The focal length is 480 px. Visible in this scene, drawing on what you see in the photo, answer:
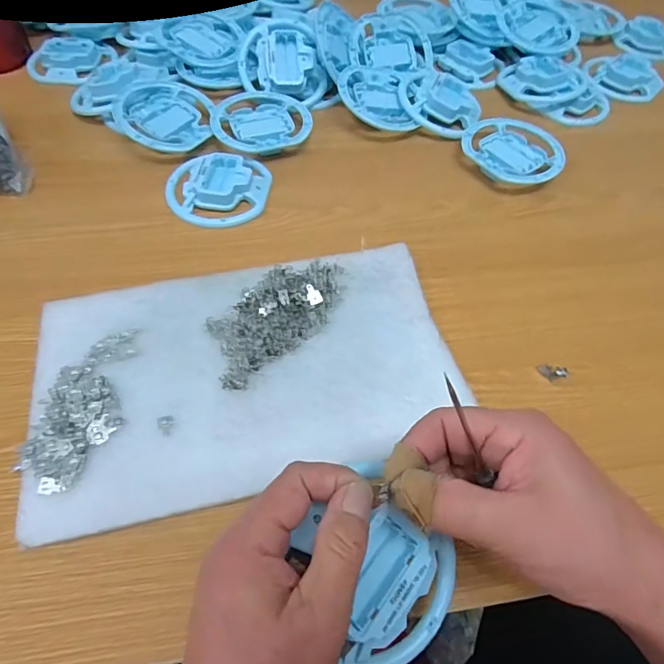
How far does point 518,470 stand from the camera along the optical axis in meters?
0.213

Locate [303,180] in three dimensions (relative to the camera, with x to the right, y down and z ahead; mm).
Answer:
(-30, -157, 495)

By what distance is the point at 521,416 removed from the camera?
0.225 metres

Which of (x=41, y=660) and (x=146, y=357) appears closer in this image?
(x=41, y=660)

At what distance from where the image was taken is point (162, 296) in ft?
1.302

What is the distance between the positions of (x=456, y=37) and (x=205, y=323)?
0.546 m

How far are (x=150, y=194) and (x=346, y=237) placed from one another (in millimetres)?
207

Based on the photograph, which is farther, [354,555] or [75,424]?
[75,424]

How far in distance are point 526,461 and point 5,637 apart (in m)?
0.298

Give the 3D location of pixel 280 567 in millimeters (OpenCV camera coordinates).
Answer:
(-23, 103, 208)

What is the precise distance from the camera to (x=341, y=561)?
20.6 cm

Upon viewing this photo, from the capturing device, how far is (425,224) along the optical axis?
0.464m

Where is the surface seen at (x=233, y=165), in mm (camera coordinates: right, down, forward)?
(-98, -165, 473)

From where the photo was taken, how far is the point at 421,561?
0.798 ft

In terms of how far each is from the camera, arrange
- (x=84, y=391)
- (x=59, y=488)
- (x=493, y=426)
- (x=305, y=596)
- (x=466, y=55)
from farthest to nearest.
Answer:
1. (x=466, y=55)
2. (x=84, y=391)
3. (x=59, y=488)
4. (x=493, y=426)
5. (x=305, y=596)

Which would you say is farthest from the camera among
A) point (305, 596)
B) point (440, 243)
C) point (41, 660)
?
point (440, 243)

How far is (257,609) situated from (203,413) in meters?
0.166

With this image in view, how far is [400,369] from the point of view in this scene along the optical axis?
361mm

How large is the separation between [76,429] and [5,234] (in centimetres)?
24.1

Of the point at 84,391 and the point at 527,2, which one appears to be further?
the point at 527,2

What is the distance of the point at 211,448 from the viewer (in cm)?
32.3

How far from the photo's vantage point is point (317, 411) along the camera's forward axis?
1.117ft

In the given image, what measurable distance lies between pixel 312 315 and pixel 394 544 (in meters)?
0.187
